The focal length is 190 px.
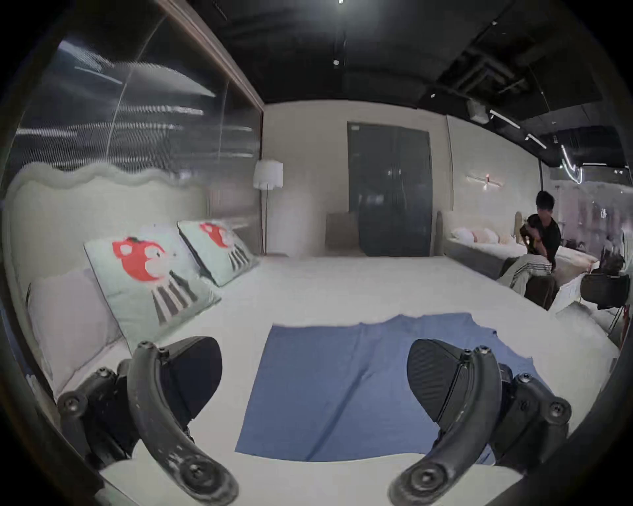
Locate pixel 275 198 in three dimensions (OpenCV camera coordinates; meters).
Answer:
(-0.640, -0.835, 2.785)

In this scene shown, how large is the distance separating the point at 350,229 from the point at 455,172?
239.8cm

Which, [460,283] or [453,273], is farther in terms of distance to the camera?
[453,273]

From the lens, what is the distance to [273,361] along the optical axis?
381 mm

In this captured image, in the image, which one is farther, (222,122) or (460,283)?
(222,122)

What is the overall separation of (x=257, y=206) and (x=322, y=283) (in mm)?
2216

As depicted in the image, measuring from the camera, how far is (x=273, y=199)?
9.145 feet

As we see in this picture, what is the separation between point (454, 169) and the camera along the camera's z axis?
2510 mm

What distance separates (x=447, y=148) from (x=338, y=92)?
2127mm

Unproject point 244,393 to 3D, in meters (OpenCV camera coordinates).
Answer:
(-0.143, 0.277, 0.281)

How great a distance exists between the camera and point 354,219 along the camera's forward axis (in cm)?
209.8

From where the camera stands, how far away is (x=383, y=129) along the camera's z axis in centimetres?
249.6

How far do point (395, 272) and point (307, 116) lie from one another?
2836mm

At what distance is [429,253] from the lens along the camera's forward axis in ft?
9.51

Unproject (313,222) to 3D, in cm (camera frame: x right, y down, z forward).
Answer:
(-5.7, -46.2, 284.8)

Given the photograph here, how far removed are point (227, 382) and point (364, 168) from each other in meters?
2.99

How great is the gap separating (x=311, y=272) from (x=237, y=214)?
4.955ft

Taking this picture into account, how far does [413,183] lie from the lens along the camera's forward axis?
2.67 meters

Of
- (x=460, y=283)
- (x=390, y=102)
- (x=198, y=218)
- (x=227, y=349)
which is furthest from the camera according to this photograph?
(x=390, y=102)

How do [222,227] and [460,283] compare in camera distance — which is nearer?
[460,283]

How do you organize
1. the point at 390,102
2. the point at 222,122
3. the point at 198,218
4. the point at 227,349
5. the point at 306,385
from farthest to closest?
the point at 390,102, the point at 222,122, the point at 198,218, the point at 227,349, the point at 306,385

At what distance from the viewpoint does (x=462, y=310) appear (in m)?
0.54

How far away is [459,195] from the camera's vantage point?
2.60 meters
